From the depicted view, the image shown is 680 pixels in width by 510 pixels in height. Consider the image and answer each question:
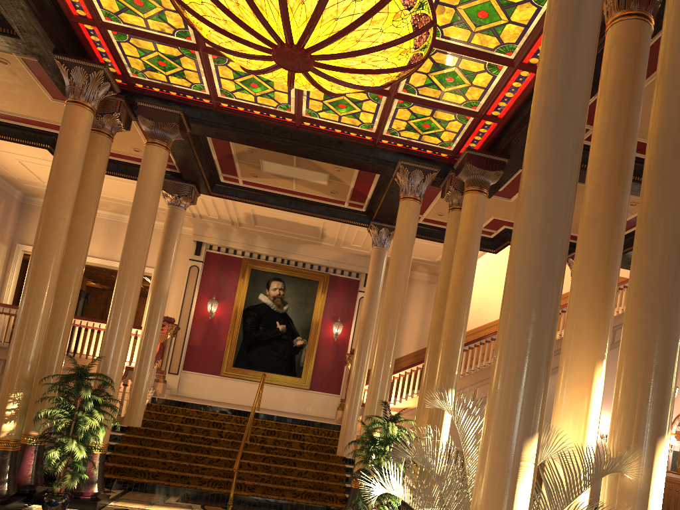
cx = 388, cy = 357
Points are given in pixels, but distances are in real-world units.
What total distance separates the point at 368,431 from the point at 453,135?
14.9 feet

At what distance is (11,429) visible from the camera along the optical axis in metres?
7.26

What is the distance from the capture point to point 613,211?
4.41m

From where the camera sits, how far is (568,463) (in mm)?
3625

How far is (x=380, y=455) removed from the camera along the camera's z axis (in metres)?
8.21

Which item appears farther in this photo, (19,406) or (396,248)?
(396,248)

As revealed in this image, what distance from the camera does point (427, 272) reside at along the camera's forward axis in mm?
17546

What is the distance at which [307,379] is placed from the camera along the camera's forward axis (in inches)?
656

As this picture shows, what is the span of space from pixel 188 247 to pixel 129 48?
369 inches

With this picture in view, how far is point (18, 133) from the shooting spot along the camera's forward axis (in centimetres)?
1088

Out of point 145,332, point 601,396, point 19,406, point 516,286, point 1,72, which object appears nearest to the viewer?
point 516,286

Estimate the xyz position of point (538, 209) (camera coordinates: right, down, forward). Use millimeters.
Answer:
(898, -885, 3442)

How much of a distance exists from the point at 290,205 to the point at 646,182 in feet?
31.9

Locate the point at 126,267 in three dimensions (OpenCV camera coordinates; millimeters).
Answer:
(-3773, -1304, 8370)

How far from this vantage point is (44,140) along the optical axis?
11.0 meters

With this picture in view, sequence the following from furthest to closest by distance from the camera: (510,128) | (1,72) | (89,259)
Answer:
(89,259) → (1,72) → (510,128)

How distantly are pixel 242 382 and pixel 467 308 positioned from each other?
9.73m

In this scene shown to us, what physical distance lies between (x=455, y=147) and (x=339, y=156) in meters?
1.87

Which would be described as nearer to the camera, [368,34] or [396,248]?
[368,34]

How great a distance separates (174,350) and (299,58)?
11437mm

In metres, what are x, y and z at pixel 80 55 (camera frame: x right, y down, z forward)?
(-4.23, -4.14, 7.90)

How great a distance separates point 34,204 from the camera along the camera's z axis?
52.6ft

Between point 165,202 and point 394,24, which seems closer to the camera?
point 394,24
